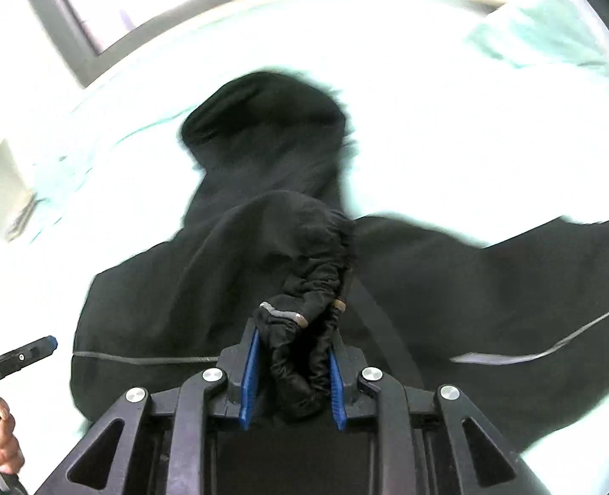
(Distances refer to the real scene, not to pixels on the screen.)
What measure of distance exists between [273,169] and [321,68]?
338 mm

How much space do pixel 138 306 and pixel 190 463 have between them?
0.742ft

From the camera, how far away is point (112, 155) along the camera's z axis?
569 mm

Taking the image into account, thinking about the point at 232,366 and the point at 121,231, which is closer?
the point at 232,366

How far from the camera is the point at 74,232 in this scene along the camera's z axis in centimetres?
46.1

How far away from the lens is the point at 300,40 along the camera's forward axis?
1.681 ft

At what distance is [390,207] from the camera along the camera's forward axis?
327 mm

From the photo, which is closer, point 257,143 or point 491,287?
point 491,287

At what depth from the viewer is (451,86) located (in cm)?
40.6

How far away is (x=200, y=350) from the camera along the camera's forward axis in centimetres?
18.9

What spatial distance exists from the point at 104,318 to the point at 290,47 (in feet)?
2.27

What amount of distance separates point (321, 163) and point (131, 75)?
677 millimetres

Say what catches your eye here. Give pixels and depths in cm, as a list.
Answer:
- jacket [165,294]: 21.4 cm

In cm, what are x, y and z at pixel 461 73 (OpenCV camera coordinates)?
(36.0, -39.6, 41.3)

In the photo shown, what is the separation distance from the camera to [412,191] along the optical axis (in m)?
0.33

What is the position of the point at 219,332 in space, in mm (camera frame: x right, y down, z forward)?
(-66, 66, 189)

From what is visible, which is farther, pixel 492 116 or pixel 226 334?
pixel 492 116

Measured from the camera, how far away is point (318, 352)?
91 millimetres
